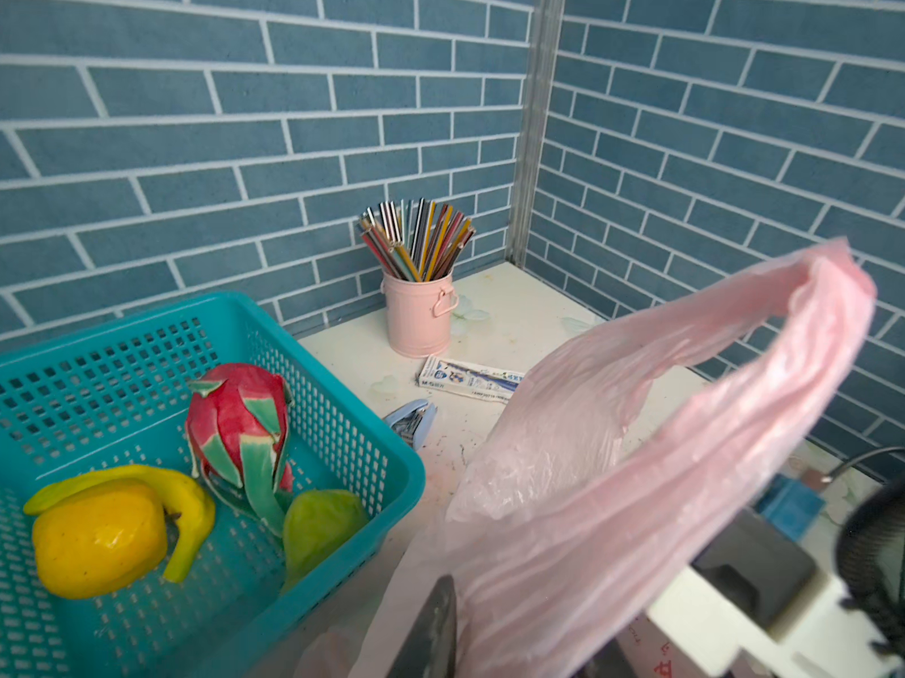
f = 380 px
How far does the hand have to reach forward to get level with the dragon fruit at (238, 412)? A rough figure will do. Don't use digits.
twenty-three centimetres
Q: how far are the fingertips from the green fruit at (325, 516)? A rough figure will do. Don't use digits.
twenty-five centimetres
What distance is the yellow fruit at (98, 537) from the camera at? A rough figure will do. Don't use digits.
twenty-seven centimetres
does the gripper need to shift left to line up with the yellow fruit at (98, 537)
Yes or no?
yes
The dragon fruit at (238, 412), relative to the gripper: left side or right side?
left
